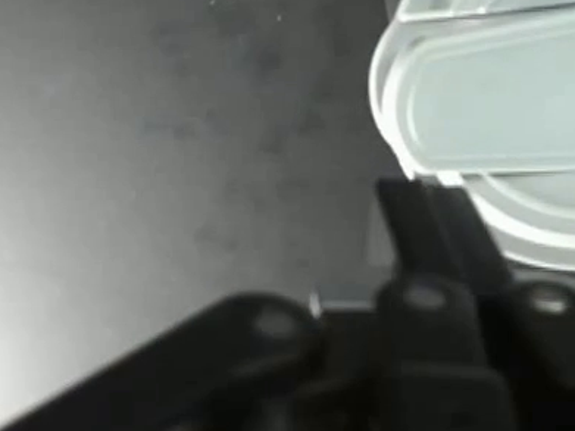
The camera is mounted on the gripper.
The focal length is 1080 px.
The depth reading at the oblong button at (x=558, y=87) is 8.9 inches.
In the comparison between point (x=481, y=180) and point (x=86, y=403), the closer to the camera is point (x=86, y=403).
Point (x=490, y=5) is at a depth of 8.9 inches.
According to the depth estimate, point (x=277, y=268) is 20.6 inches from the camera.
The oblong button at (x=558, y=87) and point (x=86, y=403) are 5.9 inches apart.
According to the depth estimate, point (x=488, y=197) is 9.2 inches from the camera.
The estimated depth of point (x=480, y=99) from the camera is 9.0 inches.
